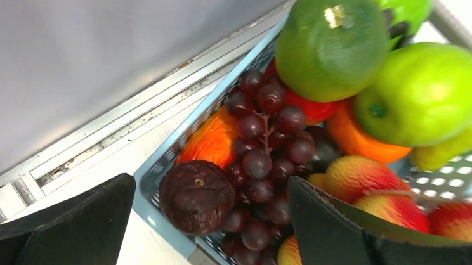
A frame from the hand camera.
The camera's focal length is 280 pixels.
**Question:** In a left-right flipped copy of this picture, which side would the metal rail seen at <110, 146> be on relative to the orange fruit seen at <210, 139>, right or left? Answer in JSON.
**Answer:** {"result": "right"}

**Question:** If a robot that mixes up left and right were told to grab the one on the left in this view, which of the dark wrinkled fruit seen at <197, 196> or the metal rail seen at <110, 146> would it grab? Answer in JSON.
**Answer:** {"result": "the dark wrinkled fruit"}

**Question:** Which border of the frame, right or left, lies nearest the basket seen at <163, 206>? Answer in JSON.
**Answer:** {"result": "left"}

